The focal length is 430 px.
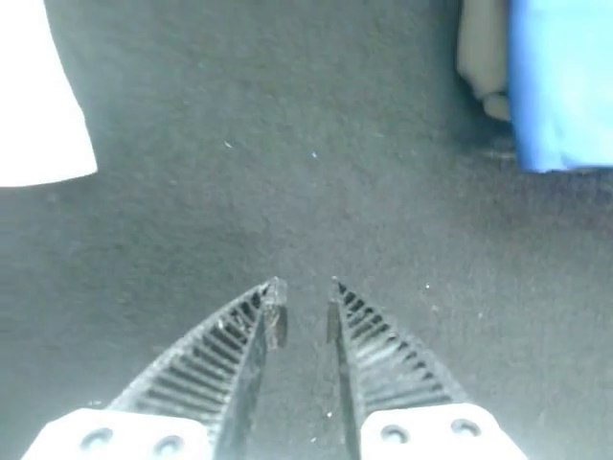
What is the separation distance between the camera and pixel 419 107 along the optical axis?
0.194 metres

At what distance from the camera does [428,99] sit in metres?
0.196

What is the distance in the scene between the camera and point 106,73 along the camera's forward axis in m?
0.176

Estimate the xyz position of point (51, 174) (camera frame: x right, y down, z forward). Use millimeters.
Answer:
(-101, -21, 165)

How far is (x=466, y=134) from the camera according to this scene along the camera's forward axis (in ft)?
0.642

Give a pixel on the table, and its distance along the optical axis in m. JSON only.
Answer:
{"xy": [288, 144], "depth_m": 0.182}

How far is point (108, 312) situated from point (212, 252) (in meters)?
0.043

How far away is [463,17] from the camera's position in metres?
0.195

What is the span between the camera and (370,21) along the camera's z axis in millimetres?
198

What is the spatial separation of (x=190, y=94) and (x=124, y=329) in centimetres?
9.6

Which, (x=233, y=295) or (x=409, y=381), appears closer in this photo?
(x=409, y=381)

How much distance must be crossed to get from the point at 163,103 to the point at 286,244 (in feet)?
0.251

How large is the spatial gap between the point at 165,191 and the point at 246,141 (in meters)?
0.038

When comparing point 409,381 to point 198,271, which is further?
point 198,271

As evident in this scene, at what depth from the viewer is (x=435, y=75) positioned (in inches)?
7.80

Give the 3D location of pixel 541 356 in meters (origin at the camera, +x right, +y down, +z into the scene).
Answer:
(0.094, 0.053, 0.183)

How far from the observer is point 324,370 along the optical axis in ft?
0.549

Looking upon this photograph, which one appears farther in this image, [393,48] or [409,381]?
[393,48]
